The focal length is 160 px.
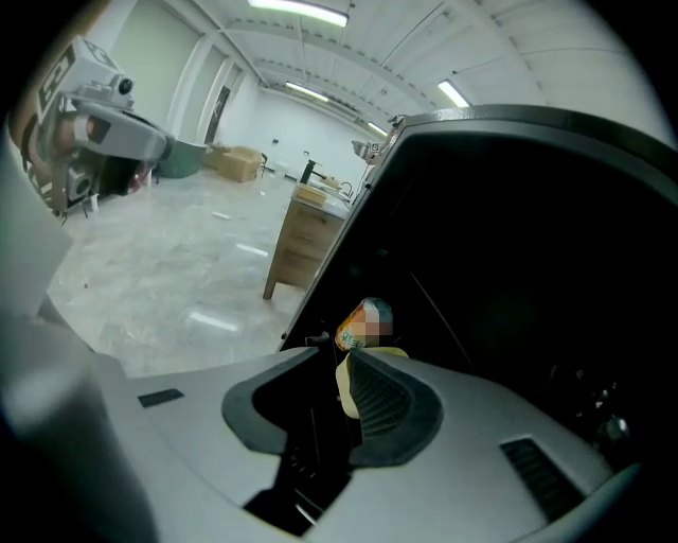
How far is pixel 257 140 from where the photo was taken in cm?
378.9

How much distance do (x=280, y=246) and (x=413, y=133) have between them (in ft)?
2.730

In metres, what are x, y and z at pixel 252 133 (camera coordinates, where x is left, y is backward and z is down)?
(2.544, -3.640, -4.111)

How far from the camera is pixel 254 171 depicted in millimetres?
3233

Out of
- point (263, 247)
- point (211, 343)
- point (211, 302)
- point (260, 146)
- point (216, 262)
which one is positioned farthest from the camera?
point (260, 146)

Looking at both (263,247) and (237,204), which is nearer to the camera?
(263,247)

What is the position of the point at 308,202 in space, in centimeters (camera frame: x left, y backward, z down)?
(14.0, -76.1, -33.6)

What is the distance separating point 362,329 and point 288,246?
0.726 metres

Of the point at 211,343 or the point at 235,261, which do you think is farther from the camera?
the point at 235,261

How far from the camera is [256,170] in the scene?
10.877 feet

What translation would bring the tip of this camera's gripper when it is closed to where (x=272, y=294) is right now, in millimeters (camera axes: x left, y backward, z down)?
(502, -1109, 147)

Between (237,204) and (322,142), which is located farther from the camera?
(322,142)

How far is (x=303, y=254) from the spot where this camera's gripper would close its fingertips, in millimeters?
853

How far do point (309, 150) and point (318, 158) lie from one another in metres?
0.355

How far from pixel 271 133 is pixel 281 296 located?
511.8 centimetres

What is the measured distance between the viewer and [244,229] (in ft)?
5.570

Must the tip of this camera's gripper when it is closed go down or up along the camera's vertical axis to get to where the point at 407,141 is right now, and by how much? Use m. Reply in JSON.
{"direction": "up", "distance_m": 0.203}

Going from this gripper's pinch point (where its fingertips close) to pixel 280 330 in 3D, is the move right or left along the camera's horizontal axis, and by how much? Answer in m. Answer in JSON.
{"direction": "left", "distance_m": 0.376}

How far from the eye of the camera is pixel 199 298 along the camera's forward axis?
0.858m

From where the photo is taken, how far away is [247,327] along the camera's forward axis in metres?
0.910

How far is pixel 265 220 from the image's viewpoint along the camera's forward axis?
2123mm

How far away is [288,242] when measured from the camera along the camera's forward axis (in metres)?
0.858

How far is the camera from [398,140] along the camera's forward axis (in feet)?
0.516

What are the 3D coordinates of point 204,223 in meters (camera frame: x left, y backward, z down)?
(1.434, -1.419, -0.499)

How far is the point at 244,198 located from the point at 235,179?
1005mm

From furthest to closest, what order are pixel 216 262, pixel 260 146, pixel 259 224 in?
pixel 260 146 → pixel 259 224 → pixel 216 262

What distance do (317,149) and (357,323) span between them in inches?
206.52
